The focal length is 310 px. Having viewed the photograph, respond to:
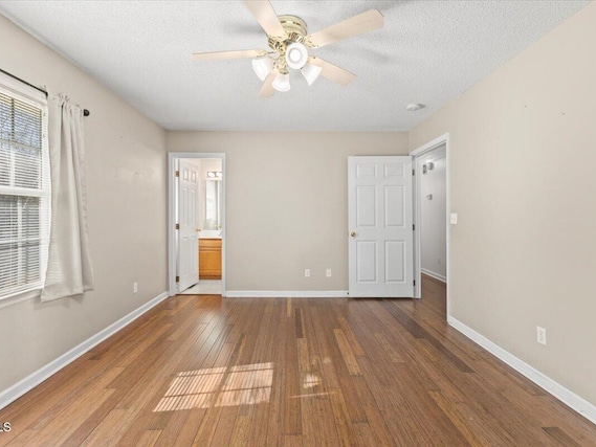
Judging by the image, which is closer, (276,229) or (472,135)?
(472,135)

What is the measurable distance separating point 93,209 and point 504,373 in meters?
3.75

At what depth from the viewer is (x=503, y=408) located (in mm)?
1975

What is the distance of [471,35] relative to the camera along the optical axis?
2.26 meters

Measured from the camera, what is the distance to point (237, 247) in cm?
465

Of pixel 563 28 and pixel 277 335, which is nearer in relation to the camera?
pixel 563 28

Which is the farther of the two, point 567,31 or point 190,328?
point 190,328

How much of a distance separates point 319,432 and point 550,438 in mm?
1252

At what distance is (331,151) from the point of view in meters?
4.71

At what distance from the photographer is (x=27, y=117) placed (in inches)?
85.1

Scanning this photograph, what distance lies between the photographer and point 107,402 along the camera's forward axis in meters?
1.98

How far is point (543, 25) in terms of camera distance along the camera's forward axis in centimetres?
216

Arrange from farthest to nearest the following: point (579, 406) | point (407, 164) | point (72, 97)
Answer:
point (407, 164) → point (72, 97) → point (579, 406)

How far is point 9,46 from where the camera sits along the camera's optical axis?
201 centimetres

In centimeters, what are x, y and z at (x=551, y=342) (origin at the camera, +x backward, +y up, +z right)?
(-222, -84, 177)

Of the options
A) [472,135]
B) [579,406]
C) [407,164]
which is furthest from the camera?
[407,164]

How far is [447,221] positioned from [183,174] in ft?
12.6

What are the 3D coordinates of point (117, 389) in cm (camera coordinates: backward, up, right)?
(-213, -116, -126)

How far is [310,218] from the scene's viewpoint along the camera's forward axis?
469 centimetres

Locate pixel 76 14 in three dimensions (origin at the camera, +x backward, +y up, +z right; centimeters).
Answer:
(-197, 135, -143)

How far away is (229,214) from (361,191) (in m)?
1.99

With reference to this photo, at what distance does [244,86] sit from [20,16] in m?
1.68

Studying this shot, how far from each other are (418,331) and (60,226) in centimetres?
344
